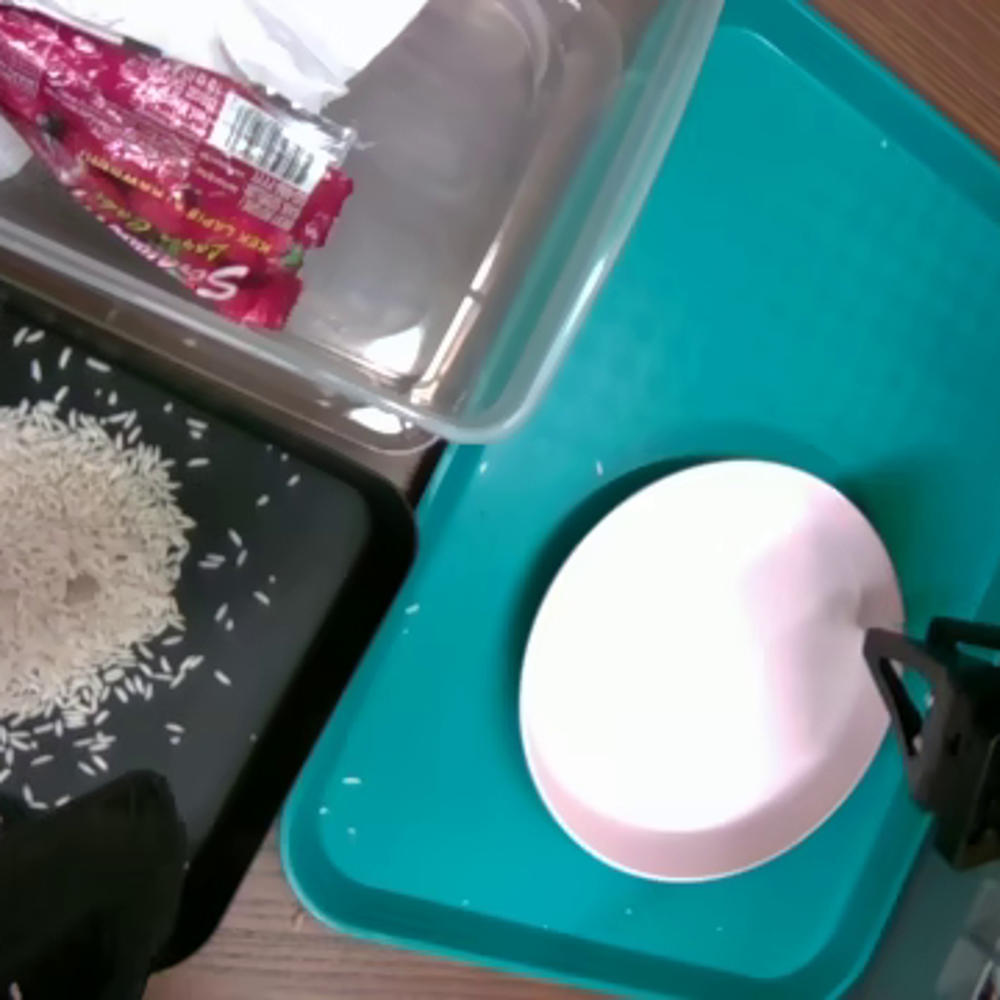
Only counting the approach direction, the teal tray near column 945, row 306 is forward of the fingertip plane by 36cm.
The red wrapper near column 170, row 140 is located 26cm from the end effector's fingertips.
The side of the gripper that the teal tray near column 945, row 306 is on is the right.
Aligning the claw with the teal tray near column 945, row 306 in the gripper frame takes 16cm to the right and 3cm down.
